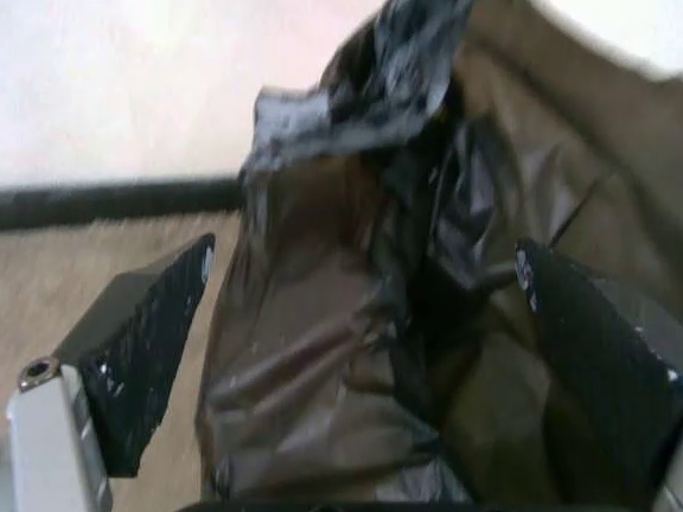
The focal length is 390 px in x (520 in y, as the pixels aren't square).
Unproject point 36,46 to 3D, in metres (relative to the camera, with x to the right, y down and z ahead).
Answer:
(-0.269, -0.139, 0.327)

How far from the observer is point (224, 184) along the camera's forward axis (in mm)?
490

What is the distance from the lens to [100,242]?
47.6 centimetres

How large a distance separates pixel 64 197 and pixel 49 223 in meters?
0.044

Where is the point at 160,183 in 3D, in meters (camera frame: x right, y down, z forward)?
(-0.222, -0.067, 0.465)

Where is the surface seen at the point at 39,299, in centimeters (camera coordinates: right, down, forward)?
(-34.9, 3.7, 43.2)

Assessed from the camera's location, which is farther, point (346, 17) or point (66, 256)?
point (66, 256)

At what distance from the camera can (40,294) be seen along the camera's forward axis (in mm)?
435

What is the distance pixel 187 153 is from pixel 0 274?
243 mm

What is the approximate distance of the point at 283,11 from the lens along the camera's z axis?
35.8 cm

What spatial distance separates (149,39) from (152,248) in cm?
21.0

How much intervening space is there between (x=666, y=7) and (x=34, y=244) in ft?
2.579

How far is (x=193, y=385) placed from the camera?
41.9 cm

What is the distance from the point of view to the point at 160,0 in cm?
32.6

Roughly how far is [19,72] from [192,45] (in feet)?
0.509

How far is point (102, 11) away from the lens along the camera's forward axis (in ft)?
1.050

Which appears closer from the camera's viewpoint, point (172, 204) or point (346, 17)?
point (346, 17)

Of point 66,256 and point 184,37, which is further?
point 66,256

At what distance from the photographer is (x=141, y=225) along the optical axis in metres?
0.493

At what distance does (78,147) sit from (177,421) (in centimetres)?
24.6

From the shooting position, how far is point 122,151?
1.390ft
